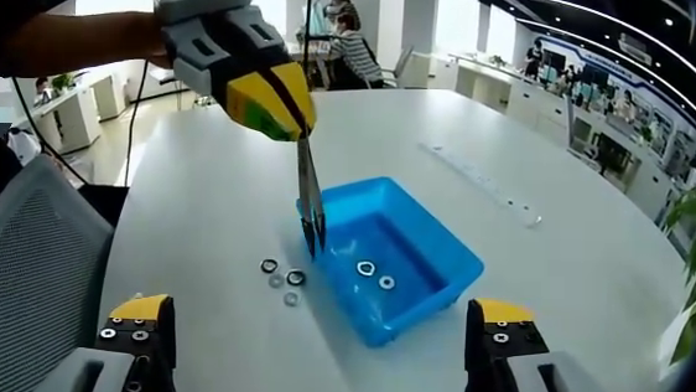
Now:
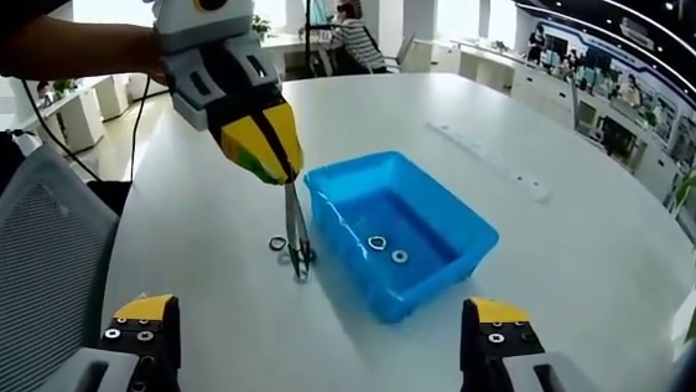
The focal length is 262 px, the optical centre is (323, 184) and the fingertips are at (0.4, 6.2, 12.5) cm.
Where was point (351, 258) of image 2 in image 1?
[339, 284]
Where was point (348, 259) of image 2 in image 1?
[337, 285]
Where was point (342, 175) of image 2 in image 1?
[335, 200]
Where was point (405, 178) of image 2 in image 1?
[396, 203]
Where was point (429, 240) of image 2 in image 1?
[416, 266]
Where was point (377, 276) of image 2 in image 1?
[364, 302]
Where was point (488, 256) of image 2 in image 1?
[473, 285]
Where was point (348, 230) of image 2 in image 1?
[338, 255]
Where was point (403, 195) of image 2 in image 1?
[393, 220]
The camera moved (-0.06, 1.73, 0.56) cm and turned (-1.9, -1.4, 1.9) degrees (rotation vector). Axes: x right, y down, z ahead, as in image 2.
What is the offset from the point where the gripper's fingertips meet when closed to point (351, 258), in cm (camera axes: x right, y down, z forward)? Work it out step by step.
In image 1: (339, 284)
Lens distortion: too large to triangulate
Estimated depth ~ 21.3 cm
Right of the camera ~ 2.3 cm
Down from the camera ~ 6.2 cm
Offset = (right, down, depth) - fingertips = (2.3, 6.2, 21.3) - (0.4, 6.2, 12.5) = (1.9, 0.0, 8.8) cm
Between the fingers? no
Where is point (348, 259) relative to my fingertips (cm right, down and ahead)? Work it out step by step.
In image 1: (337, 285)
Lens distortion: too large to triangulate
Estimated depth ~ 22.1 cm
Right of the camera ~ 2.1 cm
Down from the camera ~ 6.6 cm
Offset = (right, down, depth) - fingertips = (2.1, 6.6, 22.1) - (0.4, 6.2, 12.5) = (1.7, 0.4, 9.6) cm
Between the fingers? no
